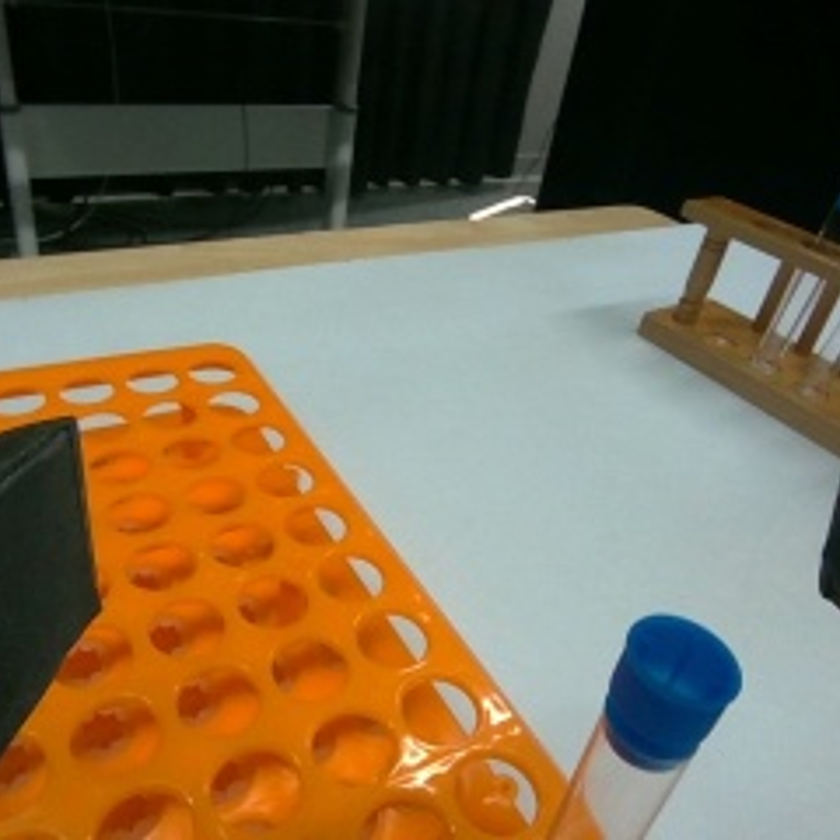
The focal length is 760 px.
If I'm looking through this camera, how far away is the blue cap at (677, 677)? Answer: 10.6cm.
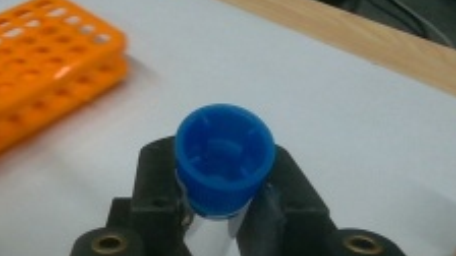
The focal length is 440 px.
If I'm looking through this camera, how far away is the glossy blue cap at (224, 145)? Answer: 8.8cm.
